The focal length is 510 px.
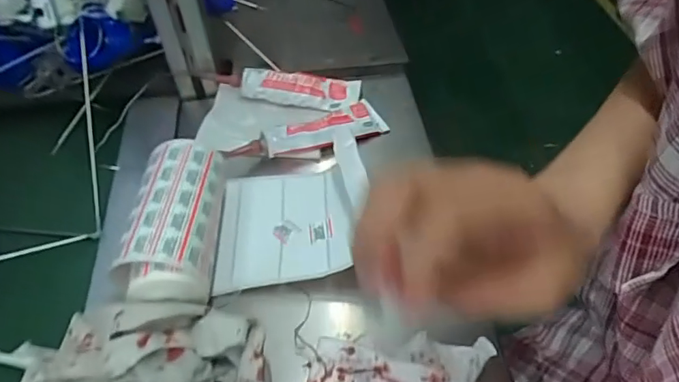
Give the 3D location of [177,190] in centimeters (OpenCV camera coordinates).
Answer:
(-10.9, 0.0, 33.9)

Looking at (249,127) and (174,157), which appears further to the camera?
(249,127)

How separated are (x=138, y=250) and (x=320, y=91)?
0.749 feet

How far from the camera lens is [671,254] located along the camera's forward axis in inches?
8.79

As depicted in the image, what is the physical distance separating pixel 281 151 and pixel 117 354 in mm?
194

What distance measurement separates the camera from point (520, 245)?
0.695 feet

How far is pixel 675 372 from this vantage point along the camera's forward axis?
188 mm

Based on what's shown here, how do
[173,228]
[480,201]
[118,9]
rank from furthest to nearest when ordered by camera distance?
1. [118,9]
2. [173,228]
3. [480,201]

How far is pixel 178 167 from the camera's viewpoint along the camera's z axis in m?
0.352

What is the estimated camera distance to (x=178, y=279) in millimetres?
307

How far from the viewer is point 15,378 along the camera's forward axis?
31.4 cm

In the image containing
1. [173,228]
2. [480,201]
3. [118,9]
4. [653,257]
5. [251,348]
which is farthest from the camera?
[118,9]

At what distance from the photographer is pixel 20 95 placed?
1.559ft

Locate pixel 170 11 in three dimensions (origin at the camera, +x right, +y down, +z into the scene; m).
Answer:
(-0.142, -0.151, 0.425)

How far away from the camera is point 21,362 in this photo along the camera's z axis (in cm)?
31.6

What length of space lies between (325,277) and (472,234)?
0.150 meters

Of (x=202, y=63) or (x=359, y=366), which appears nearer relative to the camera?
(x=359, y=366)

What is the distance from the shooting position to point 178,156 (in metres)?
0.359

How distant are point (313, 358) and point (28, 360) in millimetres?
177

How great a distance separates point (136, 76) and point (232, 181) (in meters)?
0.170

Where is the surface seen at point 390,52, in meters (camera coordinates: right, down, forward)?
(0.050, -0.137, 0.500)

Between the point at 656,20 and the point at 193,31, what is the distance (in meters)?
0.346

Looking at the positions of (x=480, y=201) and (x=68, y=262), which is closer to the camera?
(x=480, y=201)
